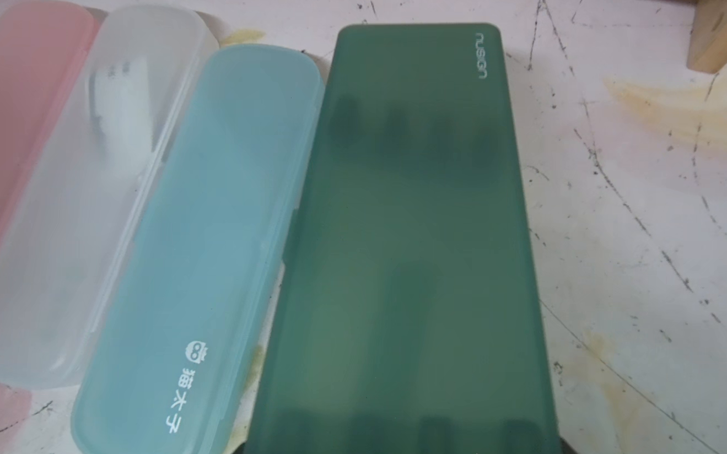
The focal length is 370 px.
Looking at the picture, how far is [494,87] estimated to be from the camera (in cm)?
13.3

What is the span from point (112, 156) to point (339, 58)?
0.156 metres

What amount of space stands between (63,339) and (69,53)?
16.9 cm

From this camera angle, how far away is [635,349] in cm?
15.8

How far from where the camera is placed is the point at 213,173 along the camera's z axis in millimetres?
209

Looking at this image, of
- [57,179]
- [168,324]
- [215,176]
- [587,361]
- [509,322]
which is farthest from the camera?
[57,179]

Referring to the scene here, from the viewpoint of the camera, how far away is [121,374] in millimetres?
184

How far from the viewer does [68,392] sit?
0.208 m

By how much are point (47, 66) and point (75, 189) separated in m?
0.087

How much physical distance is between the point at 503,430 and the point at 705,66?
0.225m

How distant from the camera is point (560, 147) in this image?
7.59 inches

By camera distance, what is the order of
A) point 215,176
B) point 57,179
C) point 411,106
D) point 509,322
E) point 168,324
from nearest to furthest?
point 509,322 → point 411,106 → point 168,324 → point 215,176 → point 57,179

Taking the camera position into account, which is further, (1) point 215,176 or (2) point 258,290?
(1) point 215,176

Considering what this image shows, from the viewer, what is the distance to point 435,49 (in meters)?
0.149

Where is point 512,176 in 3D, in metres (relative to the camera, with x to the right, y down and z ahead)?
(0.046, -0.014, 0.111)

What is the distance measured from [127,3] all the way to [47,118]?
0.323 ft

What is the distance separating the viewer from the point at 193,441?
0.168 m

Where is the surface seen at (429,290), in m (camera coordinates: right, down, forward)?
(0.017, 0.015, 0.094)

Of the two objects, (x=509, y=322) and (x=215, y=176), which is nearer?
(x=509, y=322)

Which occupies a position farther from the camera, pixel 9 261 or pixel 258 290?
pixel 9 261

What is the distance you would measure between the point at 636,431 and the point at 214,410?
0.621 feet

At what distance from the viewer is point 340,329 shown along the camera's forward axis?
0.300 ft

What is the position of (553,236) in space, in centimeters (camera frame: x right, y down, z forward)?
(9.7, 0.4, 18.0)
